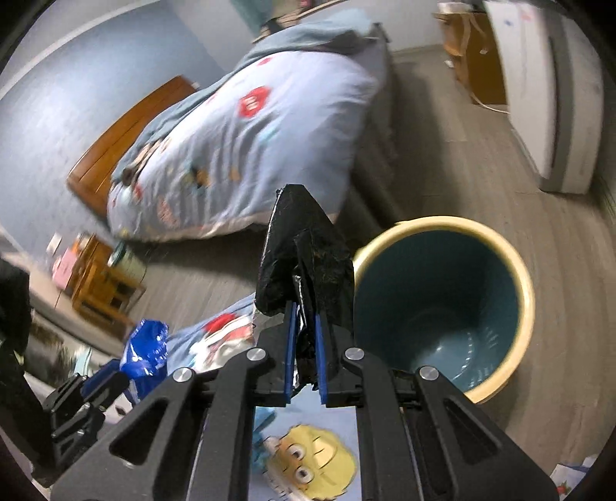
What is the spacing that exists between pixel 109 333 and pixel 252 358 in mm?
1697

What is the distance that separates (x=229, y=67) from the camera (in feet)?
8.040

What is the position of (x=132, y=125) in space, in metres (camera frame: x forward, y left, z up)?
(1.572, 1.647, 1.217)

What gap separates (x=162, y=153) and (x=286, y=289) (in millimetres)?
858

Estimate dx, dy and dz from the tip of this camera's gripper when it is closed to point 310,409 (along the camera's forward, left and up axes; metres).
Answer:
(0.136, -0.007, -0.171)

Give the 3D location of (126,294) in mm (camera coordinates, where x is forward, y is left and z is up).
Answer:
(1385, 1338, -311)

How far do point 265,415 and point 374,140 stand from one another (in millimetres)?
618

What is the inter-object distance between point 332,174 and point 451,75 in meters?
1.654

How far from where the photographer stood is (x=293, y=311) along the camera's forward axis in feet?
0.353

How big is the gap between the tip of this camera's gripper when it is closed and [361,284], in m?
0.212

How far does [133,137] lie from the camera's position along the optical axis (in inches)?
62.34

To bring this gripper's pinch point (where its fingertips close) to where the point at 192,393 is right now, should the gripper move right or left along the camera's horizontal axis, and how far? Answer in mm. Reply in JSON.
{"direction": "left", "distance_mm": 36}

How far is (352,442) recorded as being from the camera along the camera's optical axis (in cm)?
21.2

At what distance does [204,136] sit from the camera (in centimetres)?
50.1

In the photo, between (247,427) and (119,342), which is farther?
(119,342)

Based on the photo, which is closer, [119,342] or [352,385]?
[352,385]

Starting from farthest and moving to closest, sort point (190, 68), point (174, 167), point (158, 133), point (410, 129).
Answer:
point (190, 68) > point (158, 133) > point (410, 129) > point (174, 167)

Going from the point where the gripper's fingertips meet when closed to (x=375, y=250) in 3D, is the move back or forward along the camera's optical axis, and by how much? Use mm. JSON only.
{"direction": "forward", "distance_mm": 198}

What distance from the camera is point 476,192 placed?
564mm

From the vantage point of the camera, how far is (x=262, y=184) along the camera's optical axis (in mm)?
388

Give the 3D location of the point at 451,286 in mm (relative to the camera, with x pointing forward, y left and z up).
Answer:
(379, -273, -64)

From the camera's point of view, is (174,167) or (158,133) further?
(158,133)

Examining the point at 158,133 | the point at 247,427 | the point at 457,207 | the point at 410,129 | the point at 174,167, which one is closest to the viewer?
the point at 247,427

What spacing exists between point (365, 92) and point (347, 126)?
88 millimetres

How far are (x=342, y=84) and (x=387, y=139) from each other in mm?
347

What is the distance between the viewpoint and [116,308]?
1.319 meters

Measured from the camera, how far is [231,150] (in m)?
0.458
